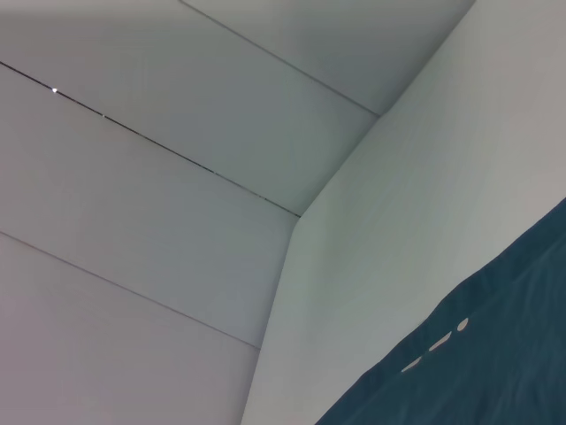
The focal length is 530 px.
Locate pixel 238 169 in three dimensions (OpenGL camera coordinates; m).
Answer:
(-0.119, 0.107, -1.272)

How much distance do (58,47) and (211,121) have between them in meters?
0.343

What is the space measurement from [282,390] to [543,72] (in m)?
0.595

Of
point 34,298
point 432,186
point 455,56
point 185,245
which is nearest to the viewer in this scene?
point 432,186

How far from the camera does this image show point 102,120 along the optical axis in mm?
1241

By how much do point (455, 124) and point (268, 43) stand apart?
0.455 m

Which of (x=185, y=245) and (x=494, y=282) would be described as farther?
(x=185, y=245)

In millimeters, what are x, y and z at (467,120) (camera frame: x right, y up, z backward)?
(232, 121, -698)

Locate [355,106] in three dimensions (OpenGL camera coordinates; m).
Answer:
(0.138, 0.221, -1.098)

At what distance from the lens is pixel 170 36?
41.80 inches

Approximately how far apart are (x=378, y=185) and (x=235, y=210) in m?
0.465

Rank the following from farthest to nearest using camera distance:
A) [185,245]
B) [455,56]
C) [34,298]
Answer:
[185,245]
[34,298]
[455,56]

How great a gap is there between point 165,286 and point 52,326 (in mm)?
223

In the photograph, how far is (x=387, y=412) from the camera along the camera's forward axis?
1.768 ft

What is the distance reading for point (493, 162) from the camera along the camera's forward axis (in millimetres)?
581

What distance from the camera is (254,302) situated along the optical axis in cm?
117.8

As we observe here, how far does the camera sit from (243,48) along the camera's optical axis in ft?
3.442

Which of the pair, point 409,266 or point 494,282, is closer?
point 494,282

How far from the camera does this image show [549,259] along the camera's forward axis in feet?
1.380

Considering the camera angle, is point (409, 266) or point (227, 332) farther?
point (227, 332)

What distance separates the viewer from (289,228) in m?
1.326

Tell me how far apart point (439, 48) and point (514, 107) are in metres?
0.420

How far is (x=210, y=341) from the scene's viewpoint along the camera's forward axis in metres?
1.090
